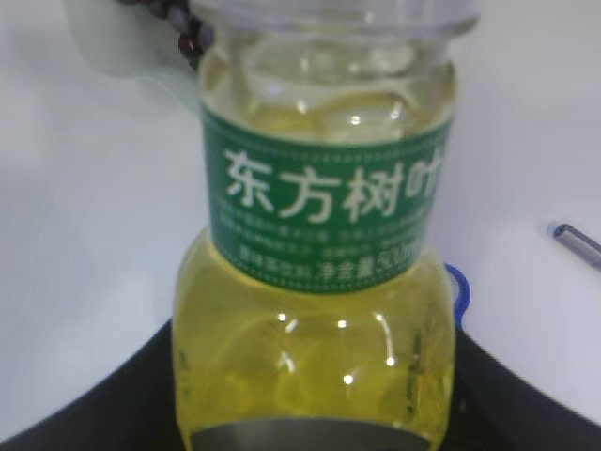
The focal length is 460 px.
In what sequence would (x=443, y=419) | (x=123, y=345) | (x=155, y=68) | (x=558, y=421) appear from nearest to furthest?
(x=558, y=421) < (x=443, y=419) < (x=123, y=345) < (x=155, y=68)

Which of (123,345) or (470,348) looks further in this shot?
(123,345)

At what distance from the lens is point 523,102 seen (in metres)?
0.318

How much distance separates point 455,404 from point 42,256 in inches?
10.88

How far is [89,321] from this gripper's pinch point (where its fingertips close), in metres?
0.211

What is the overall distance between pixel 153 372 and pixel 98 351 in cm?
22.6

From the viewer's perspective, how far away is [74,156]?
11.68 inches

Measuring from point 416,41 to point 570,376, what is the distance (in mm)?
237

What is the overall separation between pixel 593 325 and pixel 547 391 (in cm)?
5.2

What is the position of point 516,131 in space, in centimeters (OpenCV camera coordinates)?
(14.6, -5.3, 31.5)

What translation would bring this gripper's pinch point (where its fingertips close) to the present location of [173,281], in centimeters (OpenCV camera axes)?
(-8.2, 1.3, 16.8)

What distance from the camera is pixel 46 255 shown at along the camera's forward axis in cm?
28.7

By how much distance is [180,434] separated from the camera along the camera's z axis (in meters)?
0.088

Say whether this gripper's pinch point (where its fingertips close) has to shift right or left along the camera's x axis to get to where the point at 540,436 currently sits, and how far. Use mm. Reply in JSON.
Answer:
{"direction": "right", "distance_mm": 31}

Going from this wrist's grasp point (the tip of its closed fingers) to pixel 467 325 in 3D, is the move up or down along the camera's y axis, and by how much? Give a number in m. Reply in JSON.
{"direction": "down", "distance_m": 0.041}

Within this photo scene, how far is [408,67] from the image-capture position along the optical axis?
1.028 ft

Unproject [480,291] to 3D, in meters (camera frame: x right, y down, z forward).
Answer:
(0.115, 0.052, 0.298)

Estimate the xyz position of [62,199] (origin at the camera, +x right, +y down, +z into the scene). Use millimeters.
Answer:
(-150, -6, 292)

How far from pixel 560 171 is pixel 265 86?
0.672 ft

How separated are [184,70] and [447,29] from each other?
18.0 centimetres

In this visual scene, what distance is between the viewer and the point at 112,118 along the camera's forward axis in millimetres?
301

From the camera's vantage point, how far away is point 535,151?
31.4 centimetres

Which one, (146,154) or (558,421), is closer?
(558,421)

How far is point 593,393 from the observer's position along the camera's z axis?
0.292 meters

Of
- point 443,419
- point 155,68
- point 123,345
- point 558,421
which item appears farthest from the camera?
point 155,68

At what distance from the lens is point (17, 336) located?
0.913ft

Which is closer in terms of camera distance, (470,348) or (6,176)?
(470,348)
